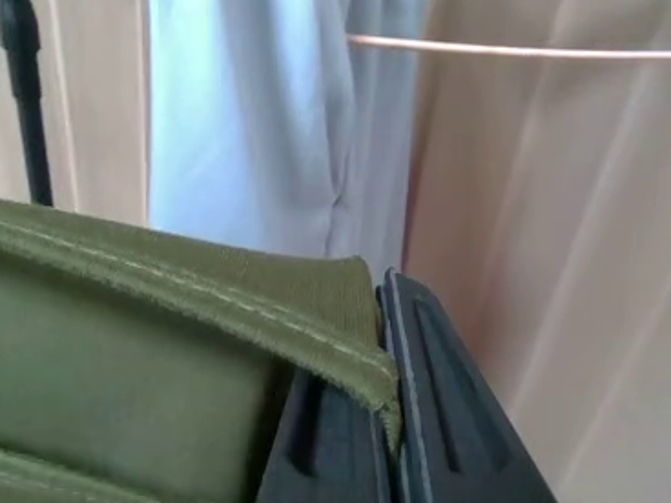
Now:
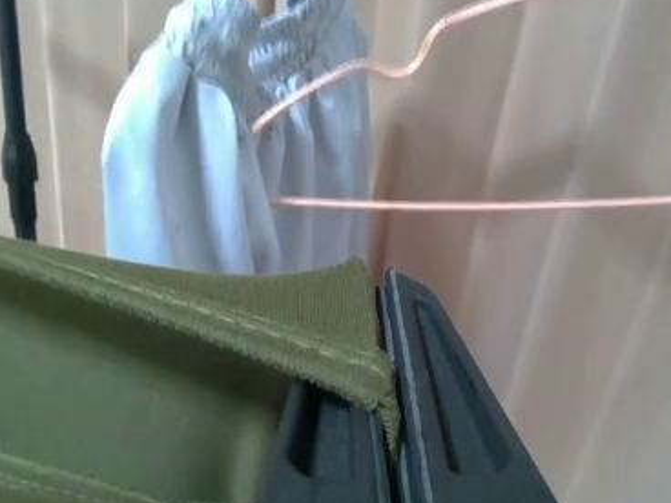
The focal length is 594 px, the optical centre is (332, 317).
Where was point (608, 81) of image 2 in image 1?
out of view
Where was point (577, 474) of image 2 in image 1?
[619, 381]
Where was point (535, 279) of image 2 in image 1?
[594, 168]
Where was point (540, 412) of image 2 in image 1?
[586, 316]
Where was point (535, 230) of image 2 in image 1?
[600, 111]
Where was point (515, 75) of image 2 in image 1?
out of view
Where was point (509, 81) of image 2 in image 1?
out of view
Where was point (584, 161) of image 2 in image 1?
[666, 27]
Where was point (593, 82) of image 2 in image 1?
out of view
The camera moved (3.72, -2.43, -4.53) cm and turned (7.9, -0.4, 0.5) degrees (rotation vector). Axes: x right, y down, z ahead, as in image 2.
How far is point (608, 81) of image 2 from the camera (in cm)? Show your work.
In image 1: out of view, so can't triangulate
Estimated depth: about 49.1 cm
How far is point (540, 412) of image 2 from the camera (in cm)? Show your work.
In image 1: (586, 316)
Lens distortion: small
With the camera's turn undone = (586, 316) rotated by (-7.9, 0.4, -0.5) degrees = (594, 396)
Parallax in x = 594 - 540 = 54 px
Pixels from centre = 594 - 332 = 262 px
Depth = (focal length * move right - pixels from centre * move ahead) / parallax = (594 * 3.72 - 262 * (-4.53)) / 54 = (2209.68 - (-1186.86)) / 54 = 3396.54 / 54 = 62.9 cm
